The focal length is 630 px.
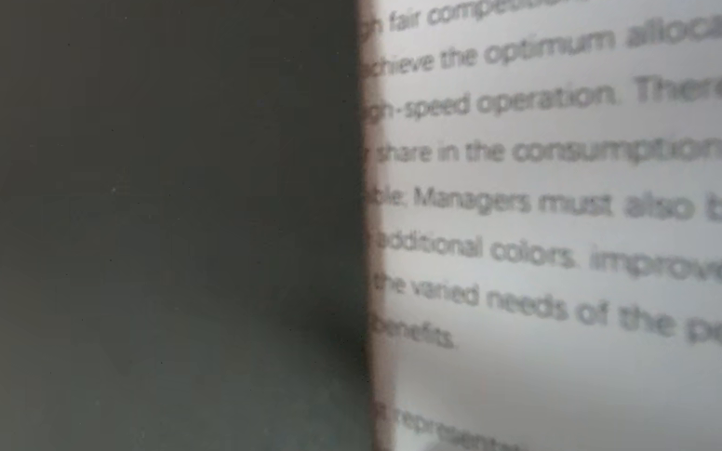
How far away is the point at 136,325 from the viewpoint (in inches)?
5.32

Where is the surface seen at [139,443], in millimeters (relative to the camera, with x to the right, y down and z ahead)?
(-50, 46, 137)

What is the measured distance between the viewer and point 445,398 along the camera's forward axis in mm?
102

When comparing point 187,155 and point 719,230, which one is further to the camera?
point 187,155

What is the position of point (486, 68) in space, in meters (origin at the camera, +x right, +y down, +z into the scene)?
(0.016, -0.021, 0.094)

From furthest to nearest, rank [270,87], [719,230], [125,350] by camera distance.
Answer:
[125,350] → [270,87] → [719,230]

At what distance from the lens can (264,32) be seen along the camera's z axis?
11.1cm

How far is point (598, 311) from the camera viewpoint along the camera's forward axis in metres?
0.090

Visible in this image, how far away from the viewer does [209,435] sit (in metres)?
0.126

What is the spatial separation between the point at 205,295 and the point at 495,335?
5.5 cm

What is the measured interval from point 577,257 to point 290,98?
0.048 meters

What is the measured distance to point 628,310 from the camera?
0.089 m

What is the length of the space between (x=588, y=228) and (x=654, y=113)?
0.048 feet

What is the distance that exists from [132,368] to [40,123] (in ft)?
0.219

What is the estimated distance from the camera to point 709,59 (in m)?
0.082

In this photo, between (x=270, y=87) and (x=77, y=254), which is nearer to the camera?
(x=270, y=87)

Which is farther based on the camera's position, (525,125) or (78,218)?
(78,218)

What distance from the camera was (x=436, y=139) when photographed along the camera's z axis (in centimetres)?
9.9

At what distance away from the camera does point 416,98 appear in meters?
0.100

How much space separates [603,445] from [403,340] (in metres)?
0.027

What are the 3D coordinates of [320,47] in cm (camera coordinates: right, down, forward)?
(-0.7, -2.8, 10.5)

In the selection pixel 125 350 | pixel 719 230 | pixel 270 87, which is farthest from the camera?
pixel 125 350
